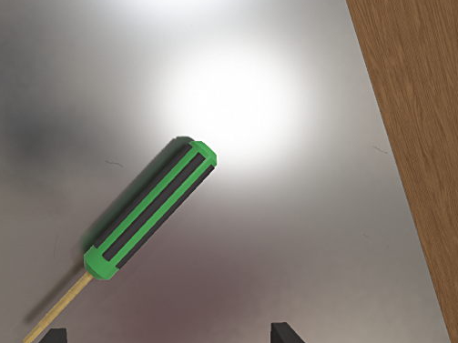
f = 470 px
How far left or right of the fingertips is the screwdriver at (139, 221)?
left: 1.2 cm
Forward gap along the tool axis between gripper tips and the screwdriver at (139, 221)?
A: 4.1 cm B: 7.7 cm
B: 7.7 cm
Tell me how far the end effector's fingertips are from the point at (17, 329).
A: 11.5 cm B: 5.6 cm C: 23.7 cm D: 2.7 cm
A: 11.5 cm
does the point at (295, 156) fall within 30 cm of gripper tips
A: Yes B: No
A: Yes
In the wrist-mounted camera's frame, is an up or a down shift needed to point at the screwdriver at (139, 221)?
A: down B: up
B: up
